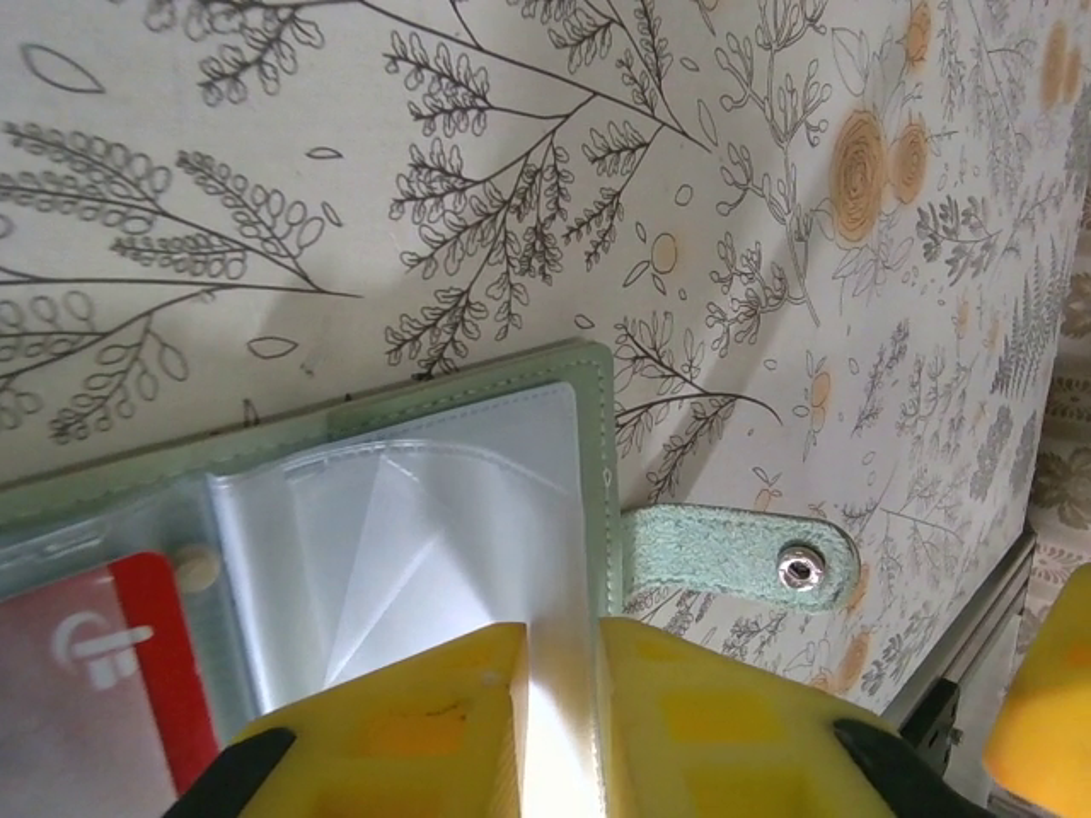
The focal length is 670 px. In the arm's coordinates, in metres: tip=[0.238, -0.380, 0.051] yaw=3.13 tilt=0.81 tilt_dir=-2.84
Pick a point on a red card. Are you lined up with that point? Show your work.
Red card: at (104, 665)
Where the gripper would land, going straight down: (452, 590)
Error right in the picture ≈ -0.049 m
Error up in the picture ≈ 0.009 m (as if seen from straight overhead; perspective puts the point's pixel below the landing spot)
Picture right, in the arm's axes = (cos(yaw), sin(yaw)) = (cos(3.13), sin(3.13)) = (-1.000, 0.012)
Picture up, in the arm's axes = (-sin(yaw), cos(yaw)) = (-0.012, -1.000)
Move = error right × picture right + error up × picture up = -0.049 × (-1.000, 0.012) + 0.009 × (-0.012, -1.000) = (0.049, -0.010) m
Goal = tip + move = (0.238, -0.380) + (0.049, -0.010) = (0.287, -0.390) m
Length of the move = √(0.049² + (-0.010)²) = 0.050 m
Lined up (within 0.02 m)? 0.050 ≥ 0.02, so no
